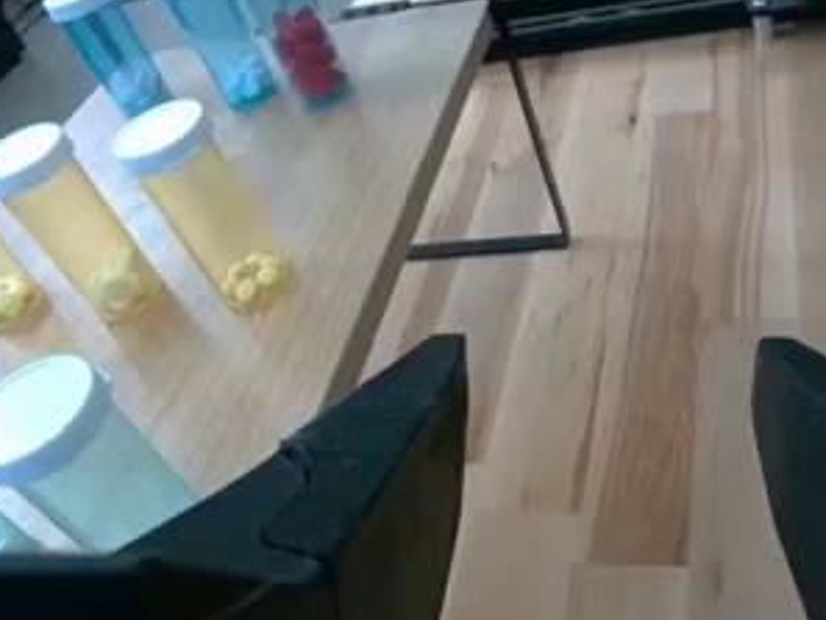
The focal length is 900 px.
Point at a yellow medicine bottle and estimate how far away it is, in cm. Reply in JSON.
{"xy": [29, 173], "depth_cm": 25.0}
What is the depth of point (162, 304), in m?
0.29
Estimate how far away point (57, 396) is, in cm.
17.0
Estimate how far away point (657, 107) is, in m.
0.55
